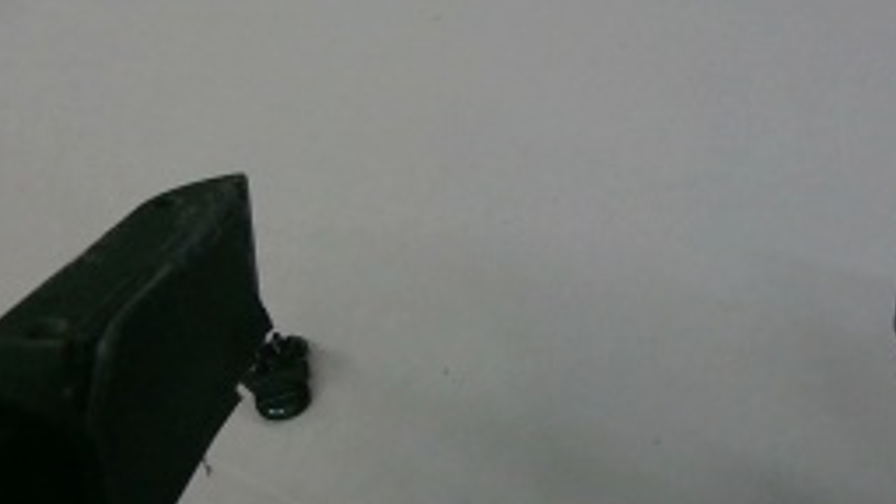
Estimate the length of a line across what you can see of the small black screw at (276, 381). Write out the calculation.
Real size ≈ 1.5 cm
Edges: (276, 334), (276, 418)
Apparent size = 418 - 334 = 84 px
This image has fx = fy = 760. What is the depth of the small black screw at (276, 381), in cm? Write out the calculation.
Distance from the camera = focal length × real size / apparent size = 760 × 1.5 / 84 = 13.6 cm
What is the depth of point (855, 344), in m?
0.132
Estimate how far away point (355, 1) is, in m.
0.228
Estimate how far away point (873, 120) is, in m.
0.164
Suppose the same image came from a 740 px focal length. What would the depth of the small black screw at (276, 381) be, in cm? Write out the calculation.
Distance from the camera = focal length × real size / apparent size = 740 × 1.5 / 84 = 13.2 cm
